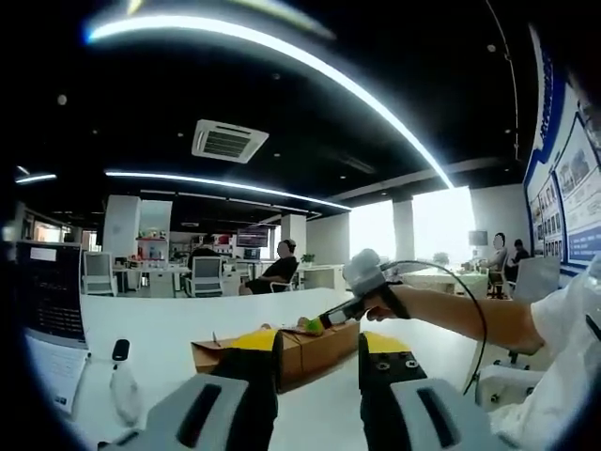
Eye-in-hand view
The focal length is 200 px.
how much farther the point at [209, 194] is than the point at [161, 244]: 5.1 feet
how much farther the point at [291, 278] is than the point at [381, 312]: 7.6 feet
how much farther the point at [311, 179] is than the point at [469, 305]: 13.0 feet
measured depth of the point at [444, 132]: 7.1 feet
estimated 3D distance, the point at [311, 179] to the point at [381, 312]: 13.6 feet
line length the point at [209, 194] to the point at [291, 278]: 11.3 feet
